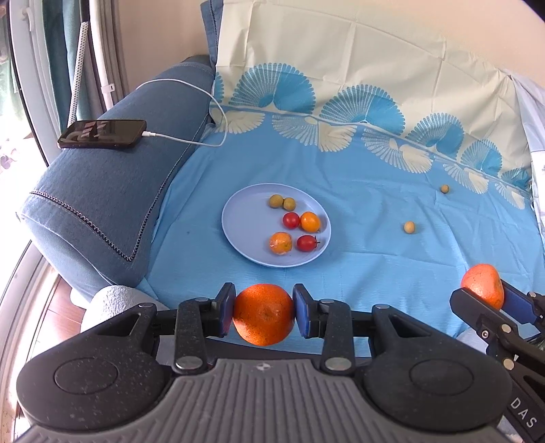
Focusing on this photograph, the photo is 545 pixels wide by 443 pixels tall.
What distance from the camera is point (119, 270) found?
0.32 m

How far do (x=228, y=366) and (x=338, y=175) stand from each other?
1.953 ft

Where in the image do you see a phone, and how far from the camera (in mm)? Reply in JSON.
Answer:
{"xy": [102, 134], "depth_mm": 341}

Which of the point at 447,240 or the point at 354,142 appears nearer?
the point at 447,240

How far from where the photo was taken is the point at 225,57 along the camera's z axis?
627 mm

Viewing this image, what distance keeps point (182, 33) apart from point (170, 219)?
2.599ft

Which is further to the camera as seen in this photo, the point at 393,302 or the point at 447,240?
the point at 447,240

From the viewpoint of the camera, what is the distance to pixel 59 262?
11.36 inches

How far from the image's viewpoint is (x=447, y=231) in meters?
0.51

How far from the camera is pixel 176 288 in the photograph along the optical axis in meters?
0.37

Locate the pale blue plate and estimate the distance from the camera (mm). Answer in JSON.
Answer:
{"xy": [245, 222], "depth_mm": 465}

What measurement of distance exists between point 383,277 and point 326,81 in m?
0.59

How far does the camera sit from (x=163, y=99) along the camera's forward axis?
0.49 meters

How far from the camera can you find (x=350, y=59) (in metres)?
0.61

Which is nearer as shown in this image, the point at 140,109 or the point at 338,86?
the point at 140,109

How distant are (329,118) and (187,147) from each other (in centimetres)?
45.0

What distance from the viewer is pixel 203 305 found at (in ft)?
0.33

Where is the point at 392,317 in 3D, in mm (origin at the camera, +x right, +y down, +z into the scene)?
(49, 34, 85)

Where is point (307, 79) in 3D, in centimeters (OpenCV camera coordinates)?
(12.7, -44.9, 66.8)
